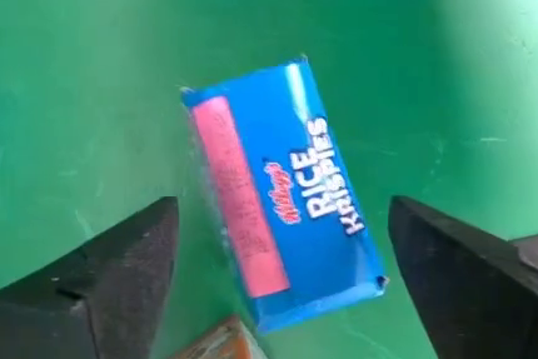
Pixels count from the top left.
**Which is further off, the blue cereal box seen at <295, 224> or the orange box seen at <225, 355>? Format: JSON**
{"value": "orange box"}

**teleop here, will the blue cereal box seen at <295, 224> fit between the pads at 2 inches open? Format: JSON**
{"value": true}

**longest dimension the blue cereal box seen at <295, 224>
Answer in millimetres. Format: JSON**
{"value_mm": 68}

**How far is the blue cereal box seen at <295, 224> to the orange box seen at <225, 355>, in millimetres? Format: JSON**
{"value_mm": 90}

